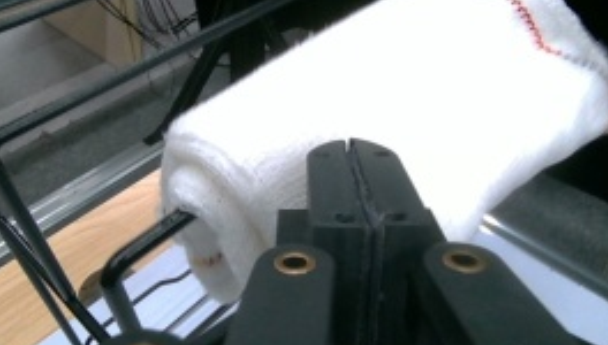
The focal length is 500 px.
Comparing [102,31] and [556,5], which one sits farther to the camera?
[102,31]

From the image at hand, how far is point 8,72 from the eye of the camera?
1.596 m

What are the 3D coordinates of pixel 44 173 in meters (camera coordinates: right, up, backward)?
(-0.683, -0.002, -1.301)

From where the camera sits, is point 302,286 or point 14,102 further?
point 14,102

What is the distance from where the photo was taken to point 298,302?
0.209ft

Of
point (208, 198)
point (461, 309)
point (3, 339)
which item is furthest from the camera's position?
point (3, 339)

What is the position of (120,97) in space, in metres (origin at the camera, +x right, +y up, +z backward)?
(-0.573, 0.235, -1.543)

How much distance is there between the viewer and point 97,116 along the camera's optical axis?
1.472 meters

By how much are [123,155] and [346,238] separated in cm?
137.5

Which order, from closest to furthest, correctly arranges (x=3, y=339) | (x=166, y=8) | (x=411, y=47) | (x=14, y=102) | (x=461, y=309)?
(x=461, y=309) → (x=411, y=47) → (x=3, y=339) → (x=14, y=102) → (x=166, y=8)

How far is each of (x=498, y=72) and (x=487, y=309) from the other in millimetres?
108

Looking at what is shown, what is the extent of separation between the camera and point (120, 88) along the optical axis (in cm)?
157.4

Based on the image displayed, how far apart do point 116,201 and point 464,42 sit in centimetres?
40.0

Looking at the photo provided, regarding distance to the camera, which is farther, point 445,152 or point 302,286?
point 445,152

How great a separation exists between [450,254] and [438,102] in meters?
0.067

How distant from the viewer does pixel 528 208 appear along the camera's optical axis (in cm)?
125.1

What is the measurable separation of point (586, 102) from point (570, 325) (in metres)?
0.288

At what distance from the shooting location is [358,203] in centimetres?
8.6

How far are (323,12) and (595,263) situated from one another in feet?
2.863

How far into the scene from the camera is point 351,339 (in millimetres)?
84

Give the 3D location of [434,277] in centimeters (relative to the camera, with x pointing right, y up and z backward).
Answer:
(1.7, -1.4, -6.8)

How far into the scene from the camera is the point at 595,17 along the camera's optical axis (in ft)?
3.013

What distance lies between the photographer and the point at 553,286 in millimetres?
411
